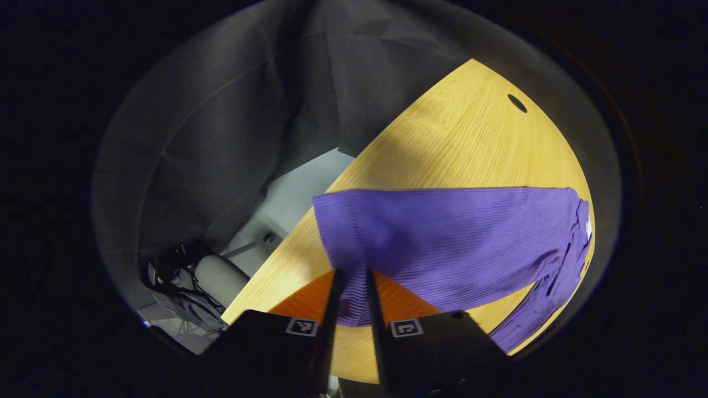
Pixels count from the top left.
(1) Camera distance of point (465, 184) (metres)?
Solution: 0.152 meters
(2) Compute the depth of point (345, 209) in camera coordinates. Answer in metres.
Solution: 0.145 meters
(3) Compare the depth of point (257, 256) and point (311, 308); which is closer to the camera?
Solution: Point (311, 308)
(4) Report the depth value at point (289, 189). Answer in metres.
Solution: 0.871 meters
